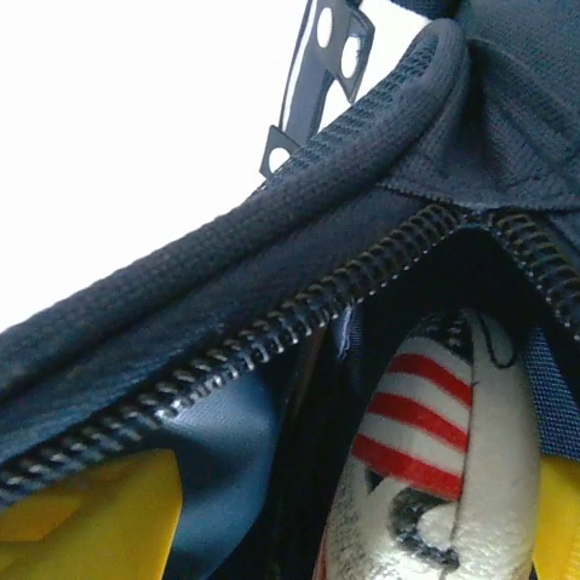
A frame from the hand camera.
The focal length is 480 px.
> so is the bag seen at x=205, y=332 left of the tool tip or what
Yes.
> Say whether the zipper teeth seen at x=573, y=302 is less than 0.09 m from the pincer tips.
Yes.
